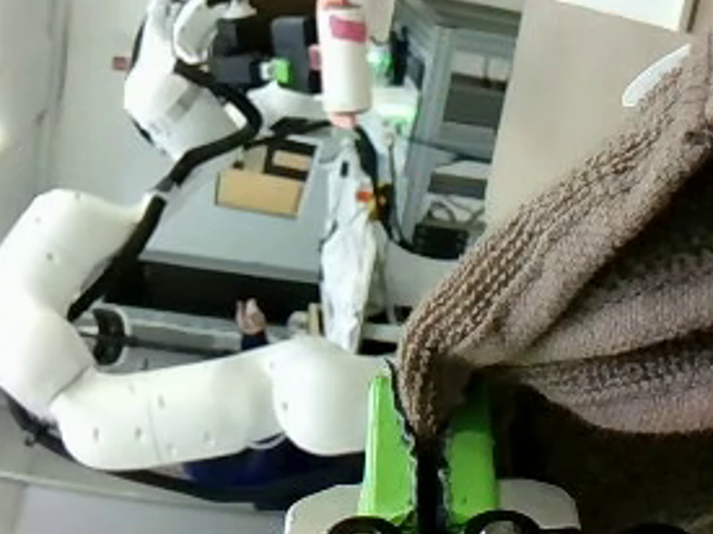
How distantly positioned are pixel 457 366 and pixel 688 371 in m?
0.032

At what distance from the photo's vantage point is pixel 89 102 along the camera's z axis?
5.869m

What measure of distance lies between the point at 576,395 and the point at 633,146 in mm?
36

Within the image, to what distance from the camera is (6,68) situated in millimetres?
4827

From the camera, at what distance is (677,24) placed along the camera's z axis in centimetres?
68.1

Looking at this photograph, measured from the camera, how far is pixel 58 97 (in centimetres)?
584.4

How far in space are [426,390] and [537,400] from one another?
0.69 inches

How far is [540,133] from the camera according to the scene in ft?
3.380

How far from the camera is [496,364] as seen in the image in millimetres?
131

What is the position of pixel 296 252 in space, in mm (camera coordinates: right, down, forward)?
(-377, -86, 5994)

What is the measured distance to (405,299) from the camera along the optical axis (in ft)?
8.951

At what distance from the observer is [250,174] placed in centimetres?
335.8

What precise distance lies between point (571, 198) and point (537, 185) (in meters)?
0.925

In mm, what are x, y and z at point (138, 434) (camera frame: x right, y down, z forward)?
(-243, 190, 1037)

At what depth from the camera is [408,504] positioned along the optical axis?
0.386 ft

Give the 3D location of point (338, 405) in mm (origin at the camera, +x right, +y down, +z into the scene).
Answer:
(-20, 146, 993)
